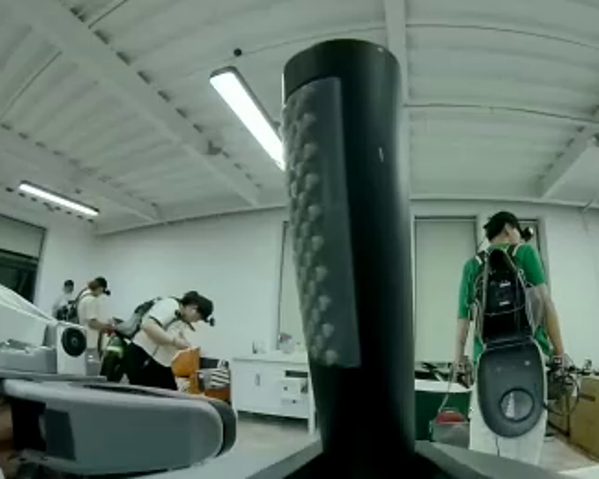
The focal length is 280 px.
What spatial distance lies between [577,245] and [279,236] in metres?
4.137

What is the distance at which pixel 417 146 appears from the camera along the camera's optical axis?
2759mm

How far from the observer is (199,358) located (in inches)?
150.93

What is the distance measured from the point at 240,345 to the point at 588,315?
15.571 feet

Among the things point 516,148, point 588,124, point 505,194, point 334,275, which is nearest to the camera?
point 334,275

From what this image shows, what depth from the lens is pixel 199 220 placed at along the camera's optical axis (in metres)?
4.689

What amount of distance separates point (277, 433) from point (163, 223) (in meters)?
3.945

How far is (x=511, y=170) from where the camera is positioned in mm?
2702

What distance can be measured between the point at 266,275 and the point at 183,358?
1594mm

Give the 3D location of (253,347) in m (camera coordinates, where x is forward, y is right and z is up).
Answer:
(3.467, -0.638, -1.356)

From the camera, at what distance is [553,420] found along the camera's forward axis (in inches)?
68.75

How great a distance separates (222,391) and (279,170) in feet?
9.575

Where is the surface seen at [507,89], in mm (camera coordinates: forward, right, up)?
(1792, 1561, 1327)

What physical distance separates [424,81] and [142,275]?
4958mm

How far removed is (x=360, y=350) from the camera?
0.062 metres

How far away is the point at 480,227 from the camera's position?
3111 millimetres

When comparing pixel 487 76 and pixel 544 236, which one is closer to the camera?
pixel 487 76

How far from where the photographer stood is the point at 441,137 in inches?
100.42

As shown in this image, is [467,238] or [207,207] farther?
[207,207]

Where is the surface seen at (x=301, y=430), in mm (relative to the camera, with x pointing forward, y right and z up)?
(2654, -77, -2086)

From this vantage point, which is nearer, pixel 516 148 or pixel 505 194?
pixel 516 148

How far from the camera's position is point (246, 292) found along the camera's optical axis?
4022mm

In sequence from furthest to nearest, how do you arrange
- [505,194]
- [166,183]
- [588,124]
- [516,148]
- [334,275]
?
[166,183] → [505,194] → [516,148] → [588,124] → [334,275]
